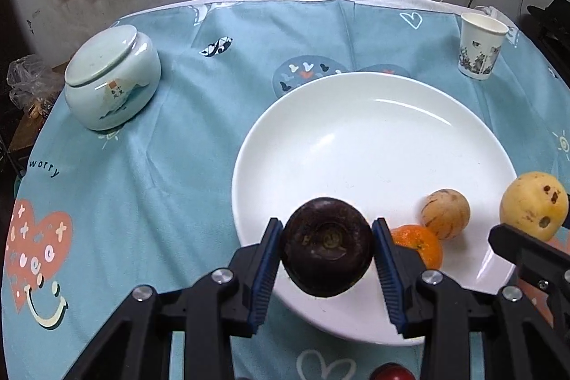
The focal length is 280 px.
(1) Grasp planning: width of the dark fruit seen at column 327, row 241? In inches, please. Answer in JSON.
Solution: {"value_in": 1.6}
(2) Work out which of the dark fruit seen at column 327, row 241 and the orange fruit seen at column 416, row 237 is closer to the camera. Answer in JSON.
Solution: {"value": "dark fruit"}
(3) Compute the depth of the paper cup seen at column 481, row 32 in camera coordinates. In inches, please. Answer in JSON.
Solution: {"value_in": 11.5}
